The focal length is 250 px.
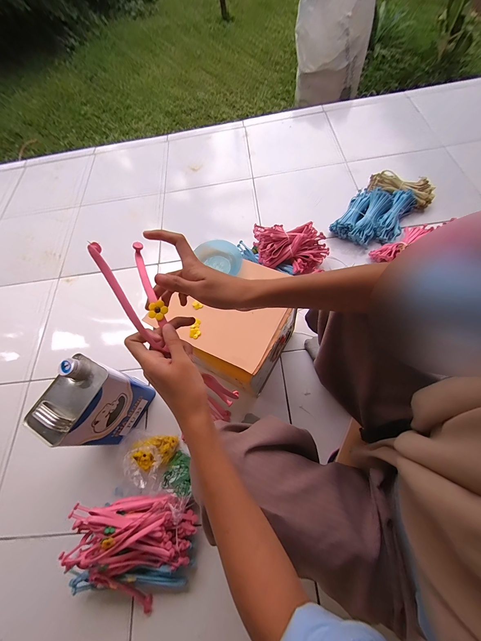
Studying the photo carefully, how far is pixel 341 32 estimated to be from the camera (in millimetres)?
1173

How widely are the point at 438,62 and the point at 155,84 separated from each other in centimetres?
186.8

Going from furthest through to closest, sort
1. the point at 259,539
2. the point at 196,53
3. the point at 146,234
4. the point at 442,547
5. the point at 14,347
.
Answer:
the point at 196,53 → the point at 14,347 → the point at 146,234 → the point at 259,539 → the point at 442,547

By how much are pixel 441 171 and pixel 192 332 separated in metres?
1.18

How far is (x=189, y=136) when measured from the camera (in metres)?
1.22

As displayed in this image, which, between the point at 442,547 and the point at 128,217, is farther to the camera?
the point at 128,217

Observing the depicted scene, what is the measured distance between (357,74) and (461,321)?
174.1 centimetres

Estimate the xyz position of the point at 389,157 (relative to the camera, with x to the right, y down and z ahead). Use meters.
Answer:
(0.595, -0.651, 1.013)

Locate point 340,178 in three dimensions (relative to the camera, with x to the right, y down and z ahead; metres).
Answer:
(0.395, -0.561, 0.998)

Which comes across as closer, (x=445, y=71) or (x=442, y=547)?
(x=442, y=547)

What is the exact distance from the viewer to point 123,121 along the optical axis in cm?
174.7

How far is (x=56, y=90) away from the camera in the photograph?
6.413 feet

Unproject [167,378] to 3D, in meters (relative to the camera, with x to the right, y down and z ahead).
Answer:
(-0.077, 0.061, 0.266)

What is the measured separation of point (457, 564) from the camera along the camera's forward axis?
150 mm

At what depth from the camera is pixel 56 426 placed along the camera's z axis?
48.1 cm

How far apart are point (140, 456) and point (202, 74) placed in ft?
8.17

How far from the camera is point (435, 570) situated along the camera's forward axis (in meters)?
0.16

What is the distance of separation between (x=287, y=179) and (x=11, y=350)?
3.973 ft

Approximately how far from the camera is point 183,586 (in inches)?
20.96

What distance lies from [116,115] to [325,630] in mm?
2482

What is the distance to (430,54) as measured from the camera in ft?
4.74

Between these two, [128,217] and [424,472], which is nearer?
[424,472]

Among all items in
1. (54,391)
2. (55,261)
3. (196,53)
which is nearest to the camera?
(54,391)
